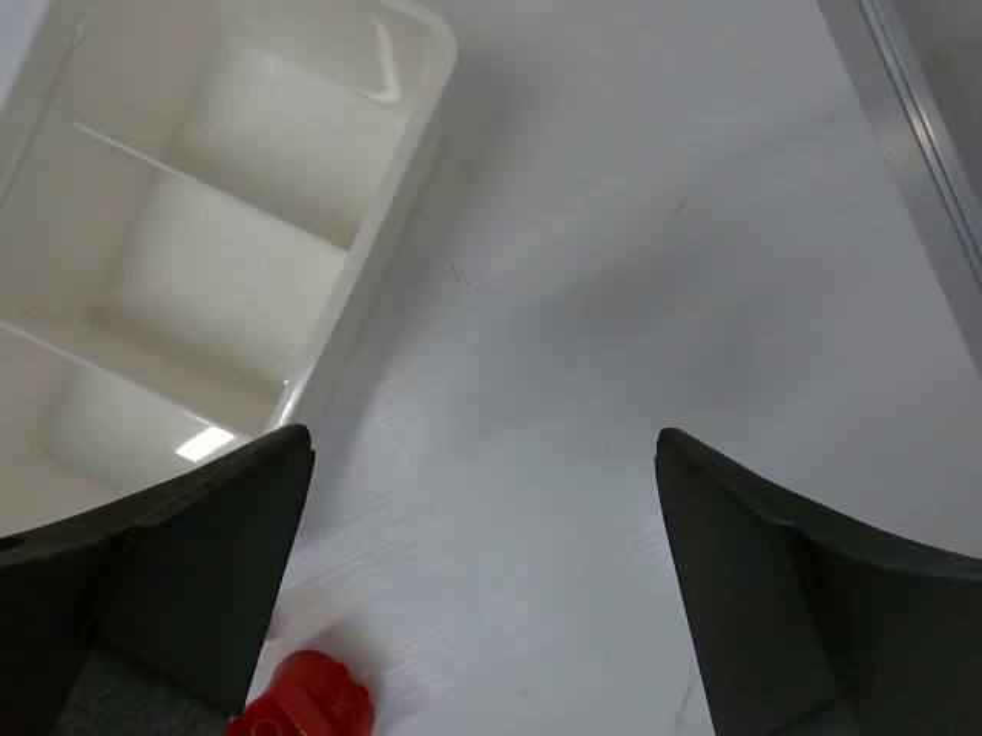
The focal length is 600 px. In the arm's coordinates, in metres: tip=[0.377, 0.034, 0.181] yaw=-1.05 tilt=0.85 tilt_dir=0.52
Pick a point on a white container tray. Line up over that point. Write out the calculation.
White container tray: pixel (217, 161)
Going straight down, the gripper lands at: (493, 393)
Gap right in the image ≈ -0.139 m
Gap up in the image ≈ 0.117 m
Image right, in the arm's axes = (cos(yaw), sin(yaw)) = (cos(-1.05), sin(-1.05)) = (0.498, -0.867)
Image up, in the arm's axes = (-sin(yaw), cos(yaw)) = (0.867, 0.498)
Move = gap right · image right + gap up · image up = -0.139 · (0.498, -0.867) + 0.117 · (0.867, 0.498) = (0.032, 0.179) m
New position = tip + move = (0.377, 0.034) + (0.032, 0.179) = (0.409, 0.213) m
Distance to move = √(0.032² + 0.179²) = 0.182 m
Lined up before moving (within 0.02 m)? 0.182 ≥ 0.02, so no
